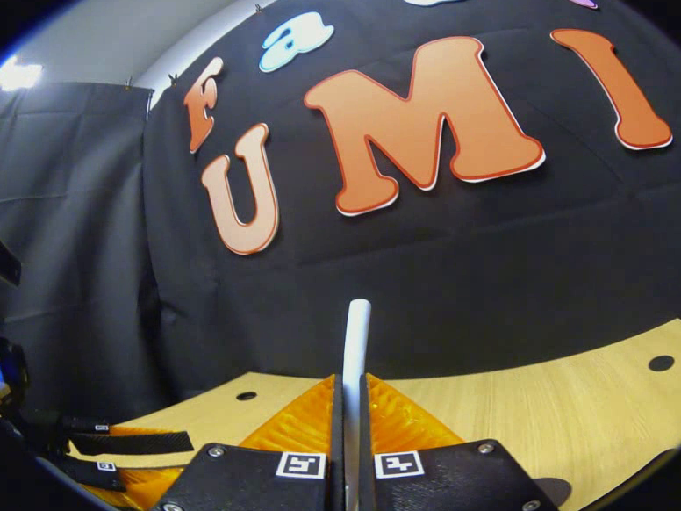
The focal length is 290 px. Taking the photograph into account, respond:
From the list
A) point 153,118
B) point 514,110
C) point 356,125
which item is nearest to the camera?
point 514,110

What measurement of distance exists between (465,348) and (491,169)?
34.4 cm

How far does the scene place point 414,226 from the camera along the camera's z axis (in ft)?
1.490

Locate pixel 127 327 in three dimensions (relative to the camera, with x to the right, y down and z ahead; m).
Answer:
(-0.708, 0.268, 0.704)

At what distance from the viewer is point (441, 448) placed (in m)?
0.061

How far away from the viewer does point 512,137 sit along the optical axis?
33.5 centimetres

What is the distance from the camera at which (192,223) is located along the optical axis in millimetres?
759

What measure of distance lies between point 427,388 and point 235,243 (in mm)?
585

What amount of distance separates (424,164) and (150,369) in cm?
102.9

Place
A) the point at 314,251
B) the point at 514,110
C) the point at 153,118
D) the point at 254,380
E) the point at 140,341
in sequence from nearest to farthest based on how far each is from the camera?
the point at 514,110, the point at 314,251, the point at 254,380, the point at 140,341, the point at 153,118

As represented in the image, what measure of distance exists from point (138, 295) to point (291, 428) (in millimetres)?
984

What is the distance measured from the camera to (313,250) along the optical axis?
56.7 centimetres

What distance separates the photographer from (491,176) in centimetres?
37.1

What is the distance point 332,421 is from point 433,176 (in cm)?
42.2

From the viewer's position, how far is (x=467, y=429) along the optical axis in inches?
11.20

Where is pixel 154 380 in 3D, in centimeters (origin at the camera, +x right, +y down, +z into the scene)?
(-63.8, 48.0, 70.7)

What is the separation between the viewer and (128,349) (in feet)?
2.230

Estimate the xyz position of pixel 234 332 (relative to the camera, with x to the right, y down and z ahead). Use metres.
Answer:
(-0.300, 0.246, 0.730)

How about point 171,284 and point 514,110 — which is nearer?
point 514,110

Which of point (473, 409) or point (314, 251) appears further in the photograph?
point (314, 251)

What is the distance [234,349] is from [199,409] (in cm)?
24.3

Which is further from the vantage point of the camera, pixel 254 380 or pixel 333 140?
pixel 254 380

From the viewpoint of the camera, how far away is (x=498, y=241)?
0.389m
